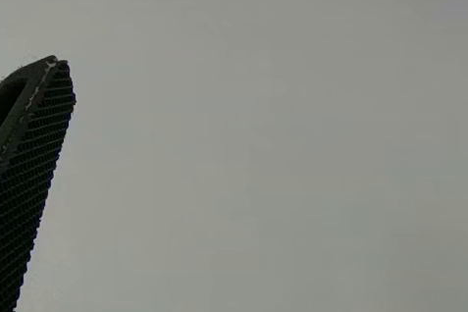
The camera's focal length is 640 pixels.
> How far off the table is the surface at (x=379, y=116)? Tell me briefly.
Its height is 0 mm.
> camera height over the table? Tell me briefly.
The camera is at 210 mm.
